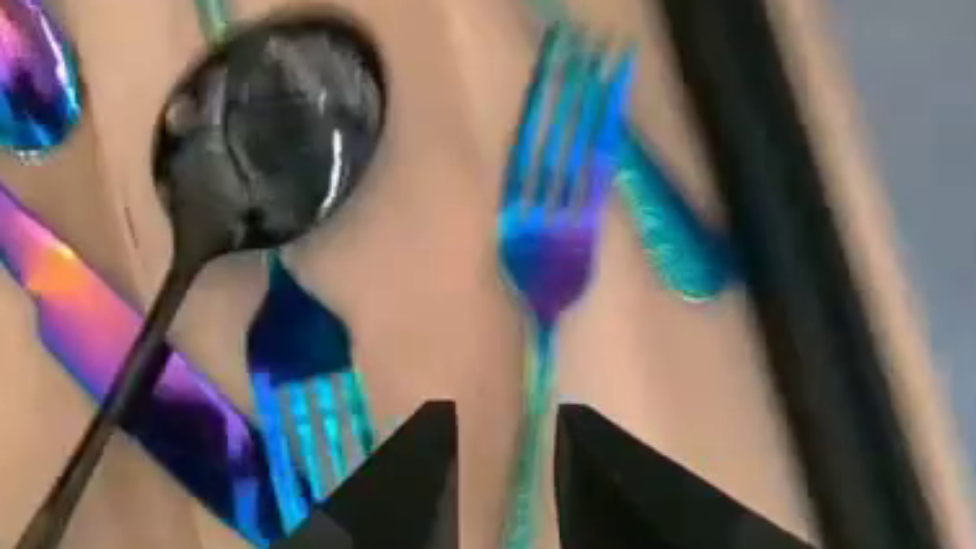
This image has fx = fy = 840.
Suppose the dark spoon located at (267, 115) is centered in the frame; which way should the camera turn to center the blue fork located at (544, 185) instead, left or right? Format: JSON

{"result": "right"}

Dragging a cursor across the photo from the right edge to the left edge, which would it pass first, the blue fork located at (544, 185) or the dark spoon located at (267, 115)? Format: JSON

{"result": "the blue fork"}

